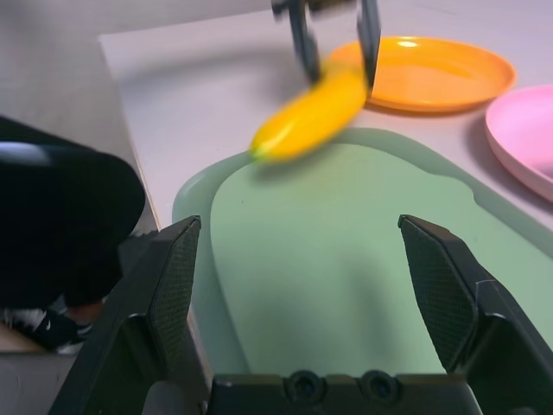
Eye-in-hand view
(1) closest to cam between the surface at (410,172) and the surface at (201,319)?
Solution: The surface at (201,319)
(2) How far away does the surface at (320,304) sit from the point where this was shot?
Solution: Approximately 176 millimetres
(3) Depth estimate for the surface at (332,140), please.
Solution: Approximately 297 millimetres
(4) Tell me if the surface at (317,207) is beyond 100 millimetres from the camera.
Solution: Yes
(5) checking depth order, the surface at (282,339) or the surface at (503,293) nearer the camera?
Solution: The surface at (503,293)
